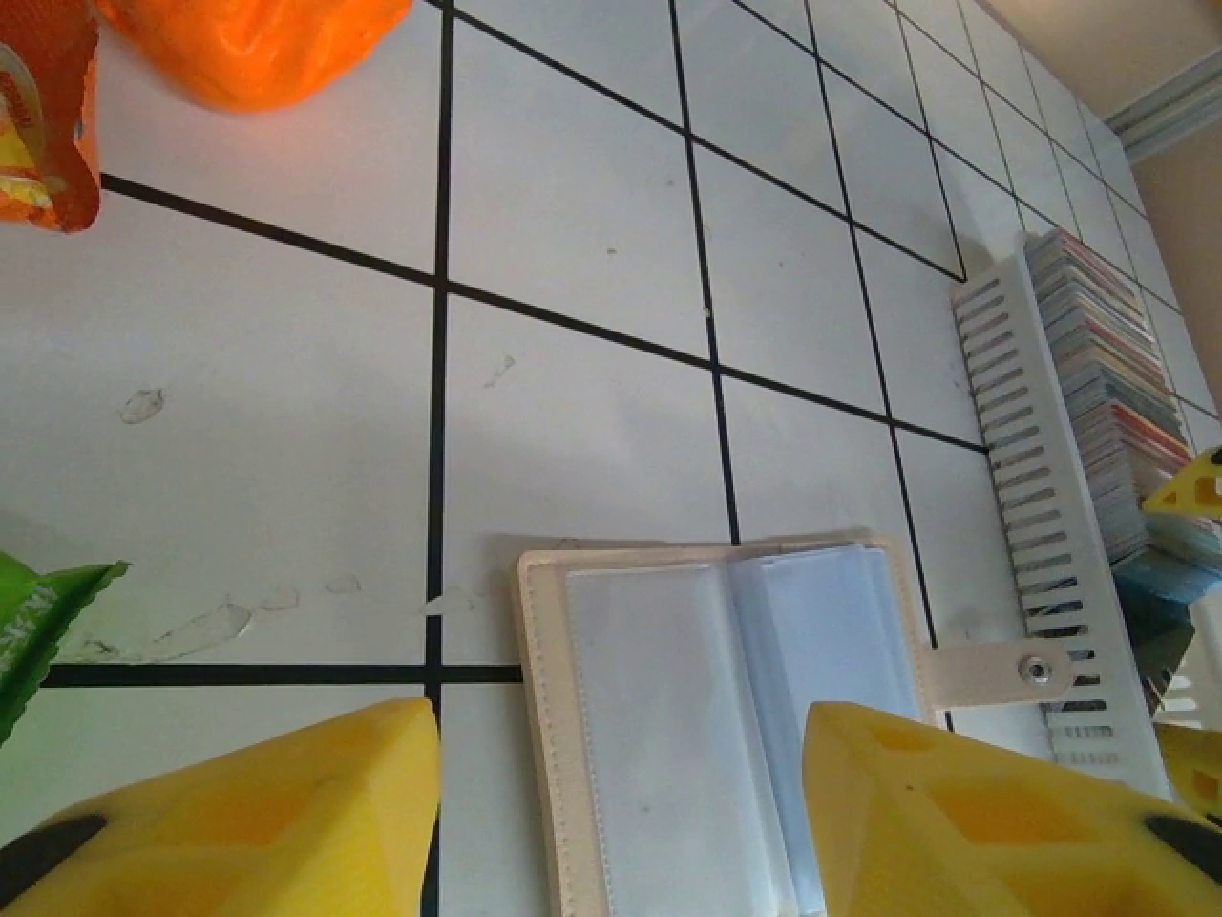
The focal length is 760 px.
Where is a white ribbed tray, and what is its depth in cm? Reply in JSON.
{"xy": [1100, 734], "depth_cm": 29.0}
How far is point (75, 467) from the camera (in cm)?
13.8
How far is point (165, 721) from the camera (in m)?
0.134
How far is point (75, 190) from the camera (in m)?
0.128
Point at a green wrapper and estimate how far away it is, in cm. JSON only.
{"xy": [41, 606], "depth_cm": 11.6}
